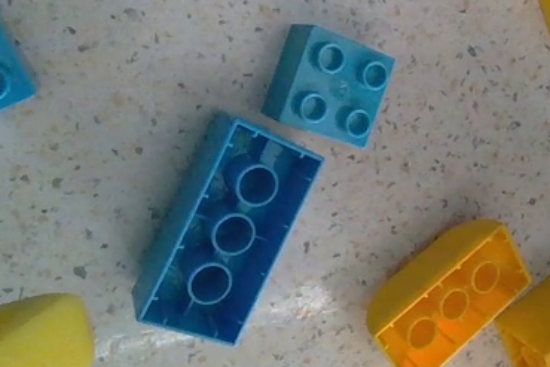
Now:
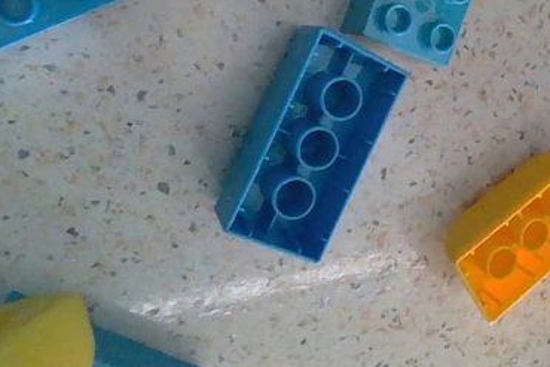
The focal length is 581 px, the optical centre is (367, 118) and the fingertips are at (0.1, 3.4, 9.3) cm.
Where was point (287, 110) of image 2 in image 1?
[202, 198]
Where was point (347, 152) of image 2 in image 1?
[264, 234]
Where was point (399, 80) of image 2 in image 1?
[315, 165]
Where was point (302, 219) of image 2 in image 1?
[218, 303]
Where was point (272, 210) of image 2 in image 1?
[188, 296]
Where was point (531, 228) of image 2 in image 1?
[451, 297]
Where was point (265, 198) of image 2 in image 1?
[183, 281]
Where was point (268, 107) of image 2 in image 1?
[186, 192]
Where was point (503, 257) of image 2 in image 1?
[423, 328]
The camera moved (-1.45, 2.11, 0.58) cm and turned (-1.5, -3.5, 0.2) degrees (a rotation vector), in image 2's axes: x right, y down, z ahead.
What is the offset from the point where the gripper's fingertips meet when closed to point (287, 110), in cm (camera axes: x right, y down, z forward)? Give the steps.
In image 1: (202, 198)
Lens distortion: small
Corrected for the turn = (202, 198) rotated by (1.5, 3.5, -0.2) degrees = (240, 182)
Disparity in y = 182 − 110 = 72 px
Pixels from centre = 182 − 118 = 64 px
Depth = (focal length × move down − pixels from centre × move ahead) / disparity = (581 × 2.11 − 64 × 0.58) / 72 = (1225.91 − 37.12) / 72 = 1188.79 / 72 = 16.5 cm
Right of the camera = (x − centre x) × depth / focal length = (287 − 367) × 16.5 / 581 = -2.3 cm
Down from the camera = (y − centre y) × depth / focal length = (110 − 118) × 16.5 / 581 = -0.2 cm
From the fingertips = (right, down, depth) − fingertips = (-2.3, -0.2, 16.5) − (0.1, 3.4, 9.3) = (-2.4, -3.6, 7.2) cm
Between the fingers? no
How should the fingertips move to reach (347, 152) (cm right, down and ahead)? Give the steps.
In image 1: (264, 234)
Lens distortion: small
Corrected for the turn = (264, 234) rotated by (1.5, 3.5, -0.2) degrees = (301, 218)
Disparity in y = 218 − 152 = 66 px
Pixels from centre = 218 − 118 = 100 px
Depth = (focal length × move down − pixels from centre × move ahead) / disparity = (581 × 2.11 − 100 × 0.58) / 66 = (1225.91 − 58) / 66 = 1167.91 / 66 = 17.7 cm
Right of the camera = (x − centre x) × depth / focal length = (347 − 367) × 17.7 / 581 = -0.6 cm
Down from the camera = (y − centre y) × depth / focal length = (152 − 118) × 17.7 / 581 = 1.0 cm
From the fingertips = (right, down, depth) − fingertips = (-0.6, 1.0, 17.7) − (0.1, 3.4, 9.3) = (-0.7, -2.4, 8.4) cm
Between the fingers? no
